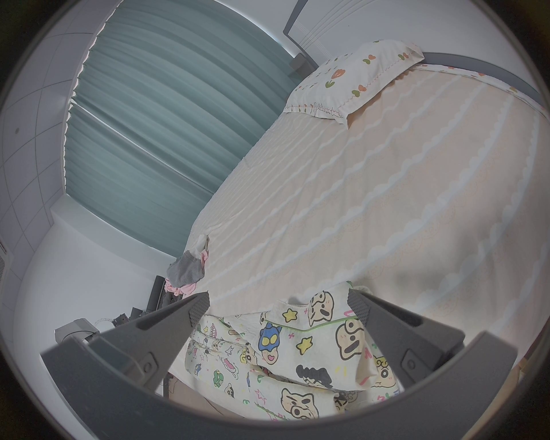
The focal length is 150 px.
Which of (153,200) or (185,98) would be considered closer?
(185,98)

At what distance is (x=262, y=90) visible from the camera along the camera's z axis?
1.101 metres

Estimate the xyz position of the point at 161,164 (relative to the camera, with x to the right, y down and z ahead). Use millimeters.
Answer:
(-1269, -629, 1358)

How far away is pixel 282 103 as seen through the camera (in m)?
1.207

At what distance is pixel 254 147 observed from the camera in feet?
3.541

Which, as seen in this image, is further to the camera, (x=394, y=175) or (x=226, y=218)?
(x=226, y=218)

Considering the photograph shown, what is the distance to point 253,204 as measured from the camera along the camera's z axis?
525 mm

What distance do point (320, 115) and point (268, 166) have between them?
286 millimetres

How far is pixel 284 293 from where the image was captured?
0.245 metres

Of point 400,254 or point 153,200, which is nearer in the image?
point 400,254

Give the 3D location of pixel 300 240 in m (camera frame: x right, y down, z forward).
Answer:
(0.049, 0.037, 0.277)

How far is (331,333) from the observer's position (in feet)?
0.388

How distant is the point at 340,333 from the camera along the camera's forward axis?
11.1 centimetres

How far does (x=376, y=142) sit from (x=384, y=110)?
120 mm

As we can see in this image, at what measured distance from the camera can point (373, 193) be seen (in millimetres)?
202

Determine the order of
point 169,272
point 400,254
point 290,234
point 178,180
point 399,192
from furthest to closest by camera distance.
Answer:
point 178,180
point 169,272
point 290,234
point 399,192
point 400,254

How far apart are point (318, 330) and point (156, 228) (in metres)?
2.562

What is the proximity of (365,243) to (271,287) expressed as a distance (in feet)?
0.617

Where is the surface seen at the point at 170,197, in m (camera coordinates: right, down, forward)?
(-1.328, -0.292, 1.636)

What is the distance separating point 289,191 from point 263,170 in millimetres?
303

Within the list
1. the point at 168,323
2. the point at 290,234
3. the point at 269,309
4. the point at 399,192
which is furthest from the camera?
the point at 290,234

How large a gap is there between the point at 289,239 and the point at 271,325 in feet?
0.539

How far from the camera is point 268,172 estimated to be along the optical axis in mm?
571
